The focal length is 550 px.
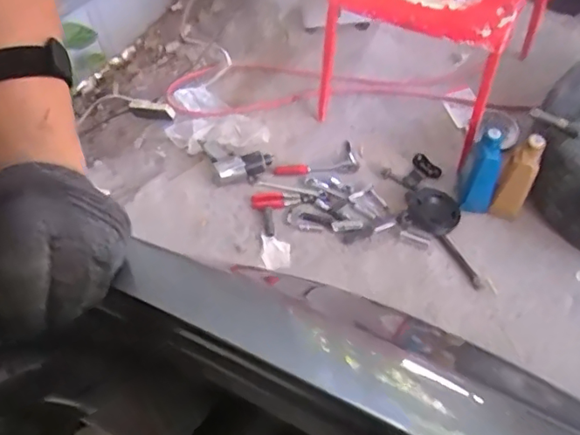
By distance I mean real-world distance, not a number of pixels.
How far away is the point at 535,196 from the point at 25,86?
1242mm

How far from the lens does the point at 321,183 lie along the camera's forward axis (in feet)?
4.784

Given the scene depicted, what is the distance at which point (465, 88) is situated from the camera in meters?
1.501

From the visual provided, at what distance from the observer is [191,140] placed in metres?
1.568

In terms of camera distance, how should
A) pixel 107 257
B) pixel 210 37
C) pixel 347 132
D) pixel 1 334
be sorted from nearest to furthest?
pixel 1 334 < pixel 107 257 < pixel 347 132 < pixel 210 37

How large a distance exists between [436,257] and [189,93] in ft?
2.966

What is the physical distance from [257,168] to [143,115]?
480mm

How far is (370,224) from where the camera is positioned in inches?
54.42

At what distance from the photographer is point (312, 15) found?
172.2 centimetres

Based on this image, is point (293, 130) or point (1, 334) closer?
point (1, 334)

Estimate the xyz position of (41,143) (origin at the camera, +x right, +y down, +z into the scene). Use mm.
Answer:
(-166, -49, 366)

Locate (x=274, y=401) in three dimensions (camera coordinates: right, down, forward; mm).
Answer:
(-9, 103, 310)

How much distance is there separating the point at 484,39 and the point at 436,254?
20.16 inches

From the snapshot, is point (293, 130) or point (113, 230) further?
point (293, 130)

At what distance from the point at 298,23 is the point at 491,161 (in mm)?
895

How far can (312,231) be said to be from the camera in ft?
4.552

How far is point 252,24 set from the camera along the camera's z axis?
1.818 meters

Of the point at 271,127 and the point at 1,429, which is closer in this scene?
the point at 1,429

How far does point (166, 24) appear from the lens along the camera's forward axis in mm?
2041

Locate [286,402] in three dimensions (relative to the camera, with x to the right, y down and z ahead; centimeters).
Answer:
(-0.2, 10.2, 30.6)

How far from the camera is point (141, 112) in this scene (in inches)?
67.37

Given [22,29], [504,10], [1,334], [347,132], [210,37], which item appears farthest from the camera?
[210,37]

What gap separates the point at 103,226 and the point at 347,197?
1134 mm
